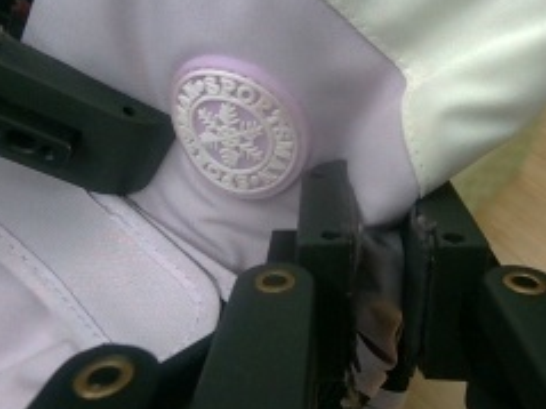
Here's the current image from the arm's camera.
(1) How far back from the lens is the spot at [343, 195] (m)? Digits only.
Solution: 0.078
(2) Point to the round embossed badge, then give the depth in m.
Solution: [238, 133], 0.086 metres
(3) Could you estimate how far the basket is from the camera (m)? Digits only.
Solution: not in frame
